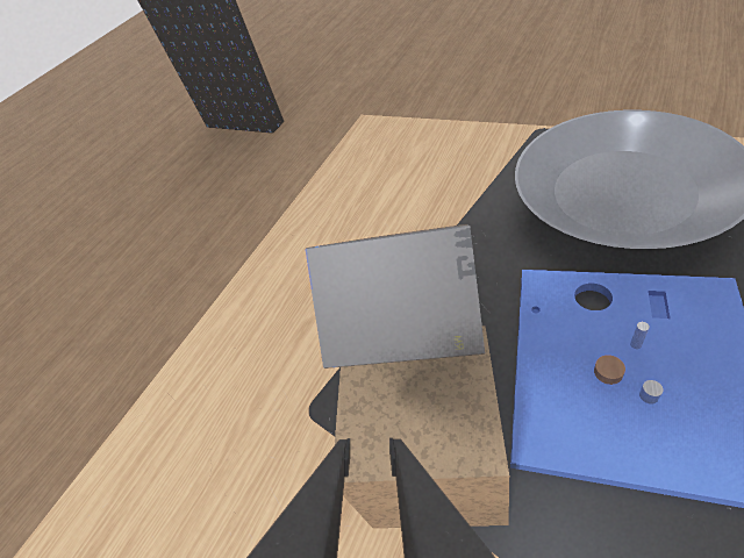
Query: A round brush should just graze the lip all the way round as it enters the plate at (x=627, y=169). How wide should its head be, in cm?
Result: 15.8 cm
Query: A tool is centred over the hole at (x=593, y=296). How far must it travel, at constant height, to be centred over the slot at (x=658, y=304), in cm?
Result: 3.7 cm
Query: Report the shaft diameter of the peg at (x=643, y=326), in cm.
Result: 0.6 cm
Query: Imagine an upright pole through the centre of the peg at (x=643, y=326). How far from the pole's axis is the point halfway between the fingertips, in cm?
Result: 16.3 cm
